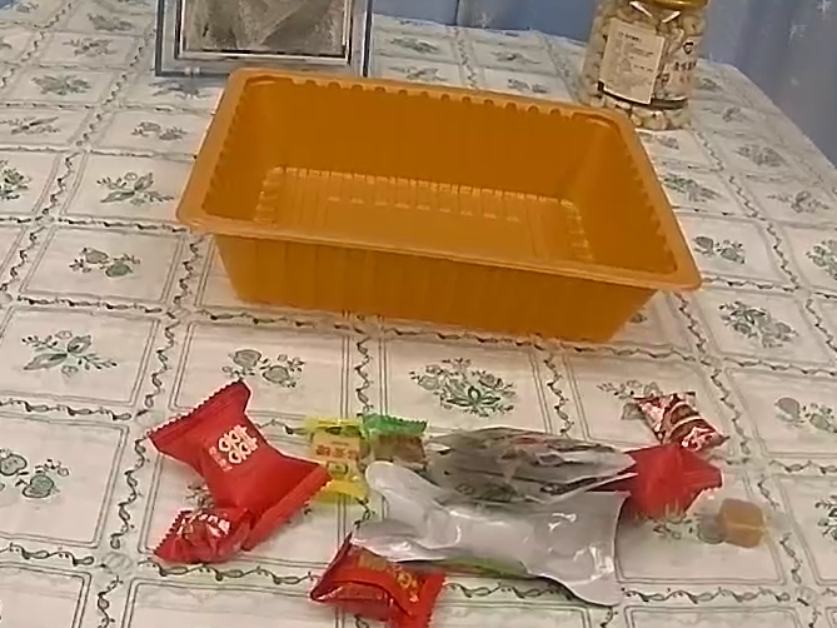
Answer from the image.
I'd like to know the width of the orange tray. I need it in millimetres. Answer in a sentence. My estimate is 275 mm.
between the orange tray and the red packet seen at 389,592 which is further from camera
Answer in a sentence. That would be the orange tray.
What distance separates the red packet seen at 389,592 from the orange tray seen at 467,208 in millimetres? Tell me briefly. Approximately 341 mm.
